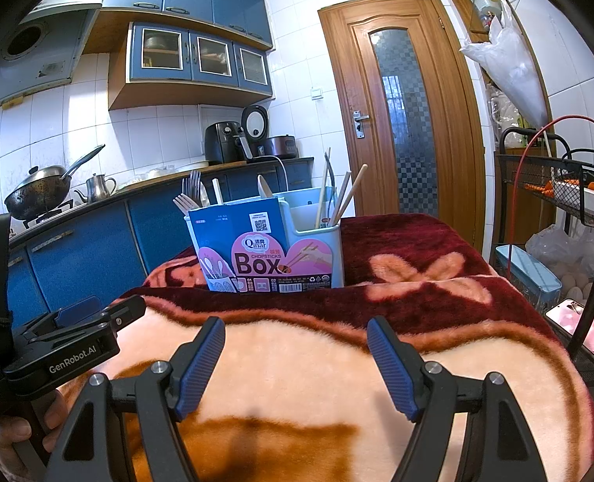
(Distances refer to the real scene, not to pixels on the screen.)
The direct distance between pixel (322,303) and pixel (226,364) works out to 114 millimeters.
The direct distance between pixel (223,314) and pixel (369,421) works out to 185 millimeters.
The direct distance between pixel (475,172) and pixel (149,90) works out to 1807 millimeters.
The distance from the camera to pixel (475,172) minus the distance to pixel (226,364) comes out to 900 millimeters.
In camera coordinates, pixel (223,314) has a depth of 243 millimeters.
